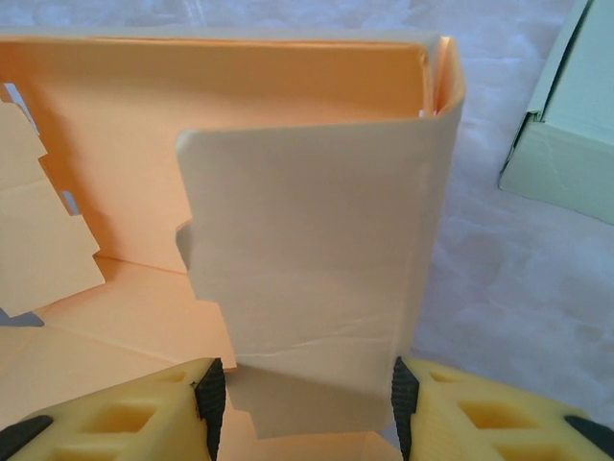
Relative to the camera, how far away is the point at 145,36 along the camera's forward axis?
108 mm

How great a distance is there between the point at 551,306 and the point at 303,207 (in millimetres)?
137

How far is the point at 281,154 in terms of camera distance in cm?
6.1

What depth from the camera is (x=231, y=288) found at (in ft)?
0.25

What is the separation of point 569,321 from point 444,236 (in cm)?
5.9

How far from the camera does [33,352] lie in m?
0.16

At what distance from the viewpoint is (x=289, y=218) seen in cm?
6.8

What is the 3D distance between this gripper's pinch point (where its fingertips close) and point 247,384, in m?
0.02

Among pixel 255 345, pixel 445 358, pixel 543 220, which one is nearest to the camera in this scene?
pixel 255 345

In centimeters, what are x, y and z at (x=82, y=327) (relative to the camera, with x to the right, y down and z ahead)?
(-9.5, 3.9, 15.7)

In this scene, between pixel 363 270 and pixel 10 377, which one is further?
pixel 10 377

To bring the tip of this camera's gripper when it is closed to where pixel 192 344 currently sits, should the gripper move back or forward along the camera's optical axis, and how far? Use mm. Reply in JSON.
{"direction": "forward", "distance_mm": 52}

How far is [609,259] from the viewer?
16.1 centimetres

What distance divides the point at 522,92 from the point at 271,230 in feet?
0.69

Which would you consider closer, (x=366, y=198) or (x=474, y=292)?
(x=366, y=198)

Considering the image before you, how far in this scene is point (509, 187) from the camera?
0.595ft

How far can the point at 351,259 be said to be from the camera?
0.236ft

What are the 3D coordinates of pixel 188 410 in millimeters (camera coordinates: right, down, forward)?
(-22, 32, 69)

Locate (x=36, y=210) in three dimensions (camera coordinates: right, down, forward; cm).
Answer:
(-9.8, -0.9, 13.5)

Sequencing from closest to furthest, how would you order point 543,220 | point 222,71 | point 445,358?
point 222,71 → point 445,358 → point 543,220

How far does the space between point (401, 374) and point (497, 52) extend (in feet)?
0.75

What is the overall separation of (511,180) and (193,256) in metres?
0.16

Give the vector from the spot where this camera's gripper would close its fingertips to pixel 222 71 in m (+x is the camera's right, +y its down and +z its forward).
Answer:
(-0.025, -0.082, 0.014)

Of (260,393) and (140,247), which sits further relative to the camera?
(140,247)

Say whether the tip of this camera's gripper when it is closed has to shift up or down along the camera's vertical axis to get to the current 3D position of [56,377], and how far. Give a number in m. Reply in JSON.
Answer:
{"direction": "down", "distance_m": 0.022}

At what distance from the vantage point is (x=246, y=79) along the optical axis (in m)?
0.11
